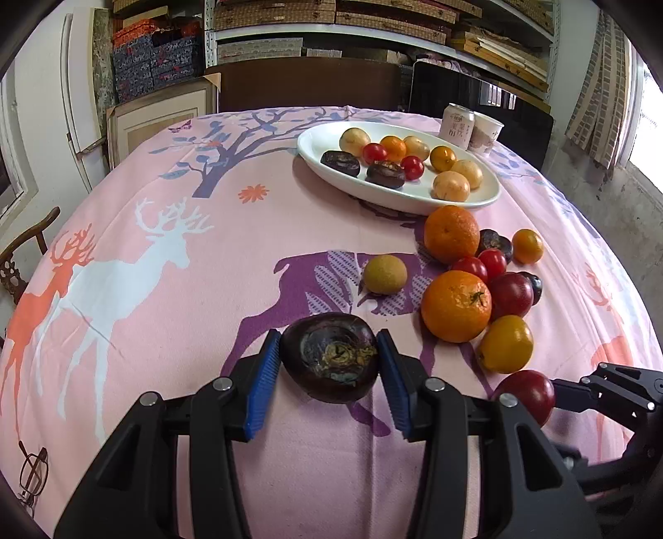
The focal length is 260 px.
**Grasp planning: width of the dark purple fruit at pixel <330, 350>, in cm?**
I'd put it at 4.3 centimetres.

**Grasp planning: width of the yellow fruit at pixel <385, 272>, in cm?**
I'd put it at 2.9 centimetres.

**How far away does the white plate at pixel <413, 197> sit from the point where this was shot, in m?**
I'd estimate 0.190 metres.

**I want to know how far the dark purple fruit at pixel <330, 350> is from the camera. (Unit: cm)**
10.5 centimetres.

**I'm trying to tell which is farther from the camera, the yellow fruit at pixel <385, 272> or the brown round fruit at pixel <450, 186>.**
The brown round fruit is the more distant one.

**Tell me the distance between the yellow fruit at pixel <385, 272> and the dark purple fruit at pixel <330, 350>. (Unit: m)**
About 0.072 metres apart.

